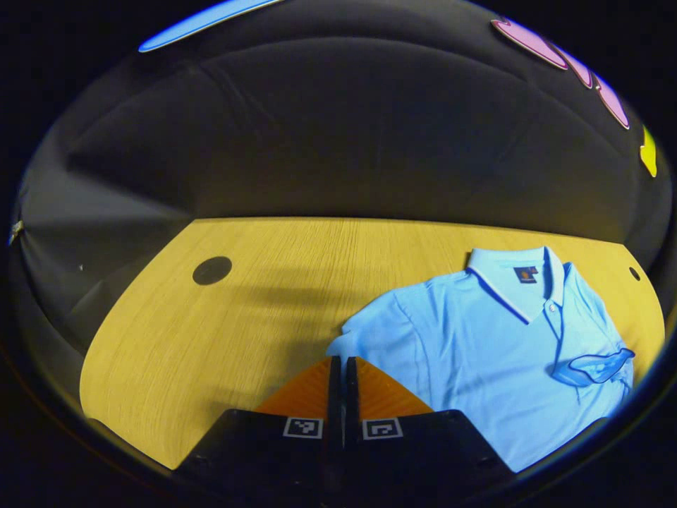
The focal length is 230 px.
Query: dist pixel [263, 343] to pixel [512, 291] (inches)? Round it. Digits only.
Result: 10
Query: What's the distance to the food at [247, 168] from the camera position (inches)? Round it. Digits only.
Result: not in frame
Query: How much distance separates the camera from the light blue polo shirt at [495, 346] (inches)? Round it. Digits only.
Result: 6
